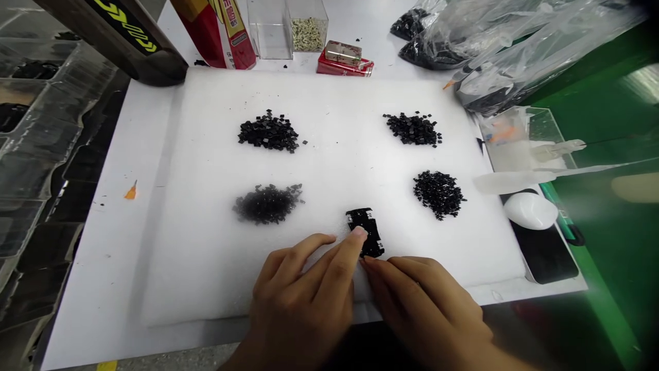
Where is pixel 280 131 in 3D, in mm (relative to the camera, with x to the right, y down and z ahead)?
(-54, -87, 197)

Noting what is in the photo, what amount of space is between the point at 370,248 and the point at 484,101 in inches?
12.69

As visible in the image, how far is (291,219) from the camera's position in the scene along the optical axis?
18.0 cm

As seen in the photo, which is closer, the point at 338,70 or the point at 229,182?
the point at 229,182

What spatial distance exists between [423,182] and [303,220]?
163 millimetres

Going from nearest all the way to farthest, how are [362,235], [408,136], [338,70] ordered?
[362,235] → [408,136] → [338,70]

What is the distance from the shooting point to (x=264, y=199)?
17.0cm

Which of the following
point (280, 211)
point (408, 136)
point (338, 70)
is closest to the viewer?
point (280, 211)

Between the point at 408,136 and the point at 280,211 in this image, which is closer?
the point at 280,211

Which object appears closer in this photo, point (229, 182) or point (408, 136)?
point (229, 182)

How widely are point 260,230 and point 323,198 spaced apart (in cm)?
8.3

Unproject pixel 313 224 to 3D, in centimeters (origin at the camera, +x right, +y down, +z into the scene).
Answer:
(-1.1, 6.0, 18.2)

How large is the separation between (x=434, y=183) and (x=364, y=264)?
6.06 inches

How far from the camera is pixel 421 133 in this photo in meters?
0.223

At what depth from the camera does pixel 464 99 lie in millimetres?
249

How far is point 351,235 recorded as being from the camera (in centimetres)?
14.3

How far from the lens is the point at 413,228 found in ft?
0.625

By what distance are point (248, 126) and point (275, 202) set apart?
5.14 inches

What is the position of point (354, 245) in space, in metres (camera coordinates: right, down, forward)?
(0.025, 0.067, 0.133)

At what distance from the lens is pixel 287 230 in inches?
6.96

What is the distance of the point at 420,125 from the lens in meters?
0.223

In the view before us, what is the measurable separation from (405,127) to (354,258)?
0.225 m

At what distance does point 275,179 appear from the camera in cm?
19.1
